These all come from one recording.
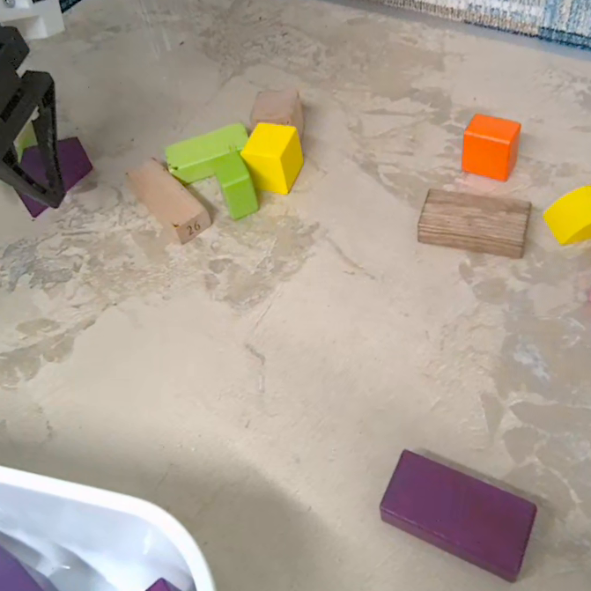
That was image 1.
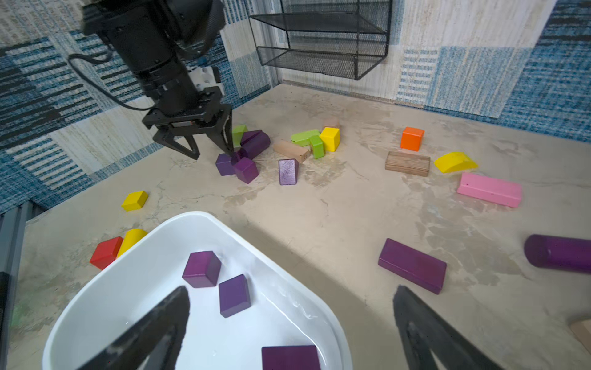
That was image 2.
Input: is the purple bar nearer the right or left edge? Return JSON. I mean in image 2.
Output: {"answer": "right"}
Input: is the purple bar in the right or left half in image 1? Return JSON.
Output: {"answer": "right"}
